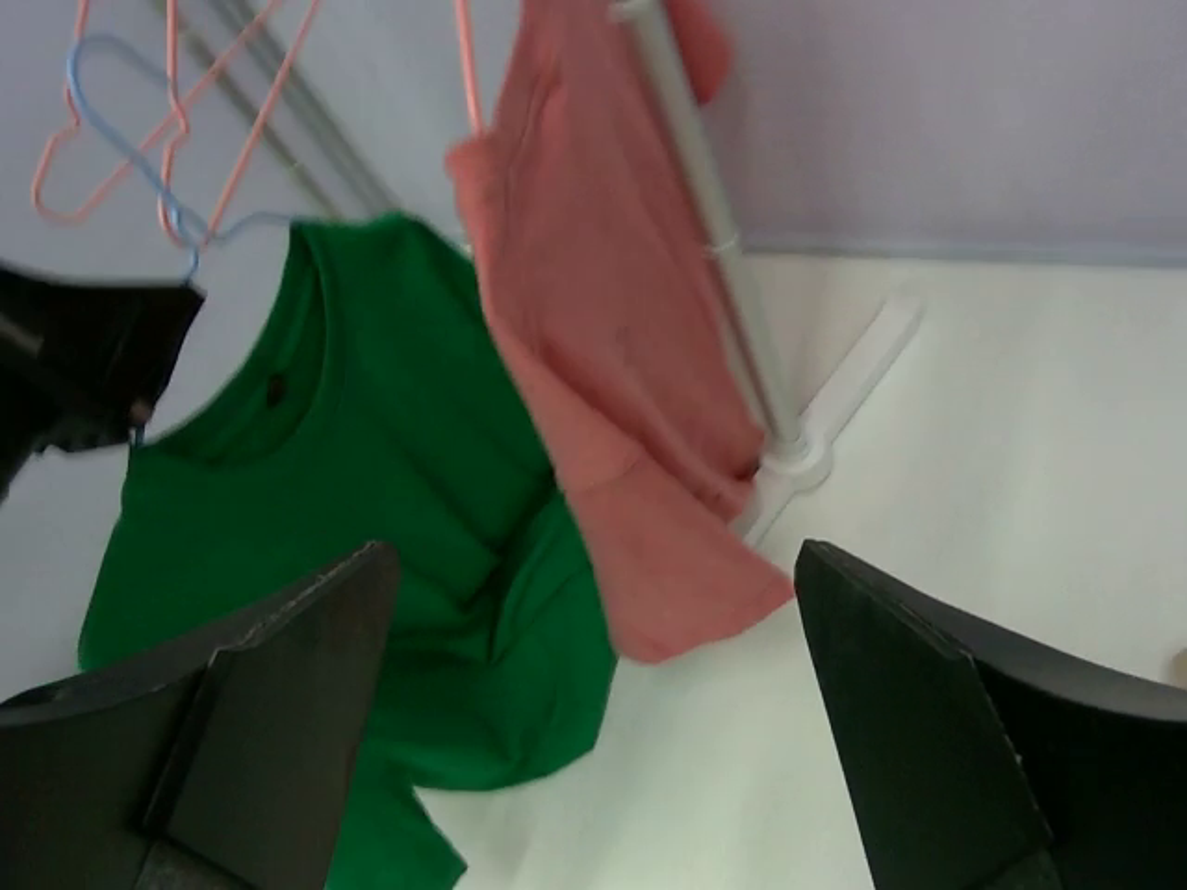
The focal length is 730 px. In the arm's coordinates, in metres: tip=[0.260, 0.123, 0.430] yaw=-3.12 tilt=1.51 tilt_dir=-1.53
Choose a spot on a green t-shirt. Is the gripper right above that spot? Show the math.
Green t-shirt: at (373, 421)
Going straight down, the gripper lands at: (831, 840)
Offset right in the picture ≈ -0.237 m
Offset up in the picture ≈ 0.243 m
Picture right, in the arm's axes = (cos(yaw), sin(yaw)) = (cos(-3.12), sin(-3.12)) = (-1.000, -0.022)
Picture up, in the arm's axes = (-sin(yaw), cos(yaw)) = (0.022, -1.000)
Move = offset right × picture right + offset up × picture up = -0.237 × (-1.000, -0.022) + 0.243 × (0.022, -1.000) = (0.242, -0.238) m
Target = tip + move = (0.260, 0.123) + (0.242, -0.238) = (0.502, -0.115) m
Length of the move = √(0.242² + (-0.238)²) = 0.339 m
Lined up (within 0.02 m)? 0.339 ≥ 0.02, so no
